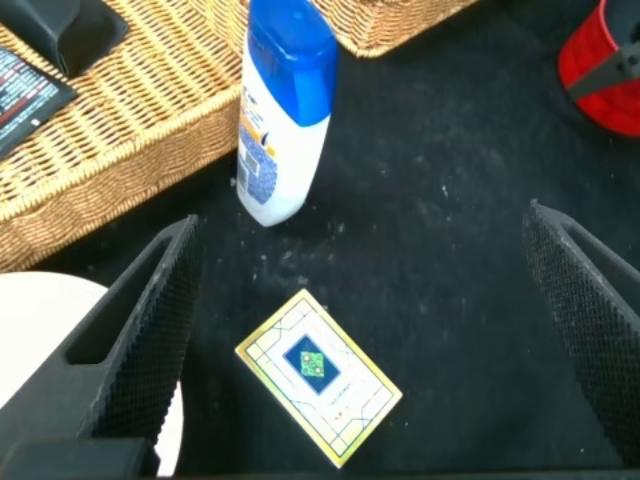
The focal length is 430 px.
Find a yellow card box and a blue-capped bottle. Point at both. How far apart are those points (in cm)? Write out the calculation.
Yellow card box: at (334, 391), depth ≈ 27.5 cm
Blue-capped bottle: at (290, 44), depth ≈ 18.1 cm
Difference across the image ≈ 18.0 cm
Depth difference = 27.5 - 18.1 = 9.4 cm
Straight-line distance = √(difference across the image² + depth difference²) = √(18.0² + 9.4²) = 20.3 cm
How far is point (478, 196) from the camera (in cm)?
37.8
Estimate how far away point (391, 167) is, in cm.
37.1
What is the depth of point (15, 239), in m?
0.247
